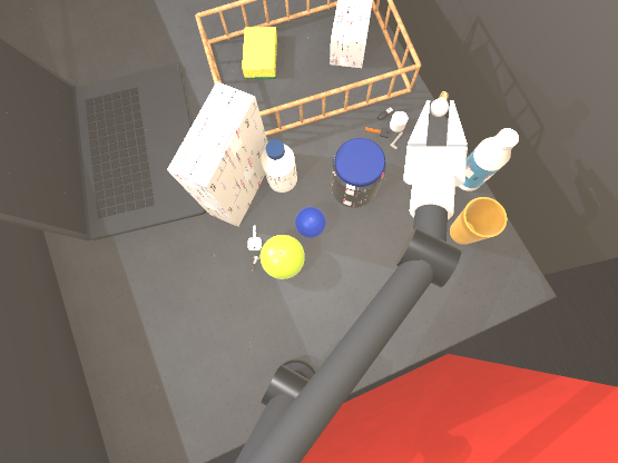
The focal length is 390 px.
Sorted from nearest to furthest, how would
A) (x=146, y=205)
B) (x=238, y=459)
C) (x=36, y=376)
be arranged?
(x=238, y=459) → (x=36, y=376) → (x=146, y=205)

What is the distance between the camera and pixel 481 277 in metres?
0.704

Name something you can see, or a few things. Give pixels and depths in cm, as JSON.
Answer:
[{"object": "ball", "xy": [311, 222], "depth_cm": 67.9}, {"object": "bottle", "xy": [280, 166], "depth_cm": 65.2}, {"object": "laptop", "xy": [75, 145], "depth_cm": 75.6}]

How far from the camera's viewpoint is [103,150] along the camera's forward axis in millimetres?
769

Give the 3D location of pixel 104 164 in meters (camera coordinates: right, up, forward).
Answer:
(-0.405, 0.133, 0.762)

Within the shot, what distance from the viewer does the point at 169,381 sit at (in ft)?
2.214

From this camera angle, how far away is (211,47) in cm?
82.7

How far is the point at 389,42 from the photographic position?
814mm

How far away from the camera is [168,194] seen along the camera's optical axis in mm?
745

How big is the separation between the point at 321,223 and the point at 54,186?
473 mm

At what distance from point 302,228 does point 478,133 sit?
0.762 meters

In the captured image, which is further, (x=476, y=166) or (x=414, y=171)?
(x=476, y=166)

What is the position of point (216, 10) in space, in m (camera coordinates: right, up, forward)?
(-0.180, 0.430, 0.759)

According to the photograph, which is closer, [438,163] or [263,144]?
[438,163]

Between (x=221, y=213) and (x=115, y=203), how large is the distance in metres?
0.233

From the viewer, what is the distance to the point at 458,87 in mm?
1172

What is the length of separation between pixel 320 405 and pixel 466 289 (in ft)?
1.287

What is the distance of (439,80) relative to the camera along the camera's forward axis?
1250mm
